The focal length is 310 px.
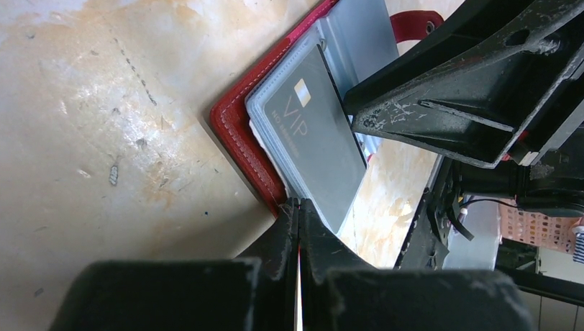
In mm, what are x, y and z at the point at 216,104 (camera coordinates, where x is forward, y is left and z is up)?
(117, 28, 23)

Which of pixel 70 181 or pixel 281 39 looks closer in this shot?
pixel 70 181

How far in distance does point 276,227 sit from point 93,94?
0.068 m

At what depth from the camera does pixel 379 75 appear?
0.172 m

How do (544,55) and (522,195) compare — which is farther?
(522,195)

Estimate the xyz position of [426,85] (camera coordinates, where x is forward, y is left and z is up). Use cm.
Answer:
(14.3, -6.3, 3.8)

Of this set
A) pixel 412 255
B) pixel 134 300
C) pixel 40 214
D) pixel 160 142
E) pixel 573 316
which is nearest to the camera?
pixel 134 300

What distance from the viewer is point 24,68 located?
3.03 inches

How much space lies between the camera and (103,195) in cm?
9.2

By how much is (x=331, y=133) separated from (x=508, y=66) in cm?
8.7

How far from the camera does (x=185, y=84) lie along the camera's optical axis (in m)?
0.110

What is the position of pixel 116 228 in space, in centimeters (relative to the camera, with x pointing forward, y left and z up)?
(9.6, 5.4, -1.9)

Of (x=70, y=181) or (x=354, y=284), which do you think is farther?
(x=70, y=181)

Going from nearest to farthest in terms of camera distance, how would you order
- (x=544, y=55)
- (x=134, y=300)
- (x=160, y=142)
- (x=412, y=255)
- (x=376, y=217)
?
(x=134, y=300), (x=160, y=142), (x=544, y=55), (x=376, y=217), (x=412, y=255)

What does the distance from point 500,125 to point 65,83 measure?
17.3 cm

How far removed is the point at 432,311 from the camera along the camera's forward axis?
0.030m

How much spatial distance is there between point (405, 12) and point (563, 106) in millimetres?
117

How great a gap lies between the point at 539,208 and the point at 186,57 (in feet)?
1.181

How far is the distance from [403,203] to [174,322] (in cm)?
27.4

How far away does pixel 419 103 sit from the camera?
5.92 inches

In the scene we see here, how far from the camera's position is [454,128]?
16.1 cm

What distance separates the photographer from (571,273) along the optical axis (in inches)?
160.17

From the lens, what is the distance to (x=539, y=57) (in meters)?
0.134
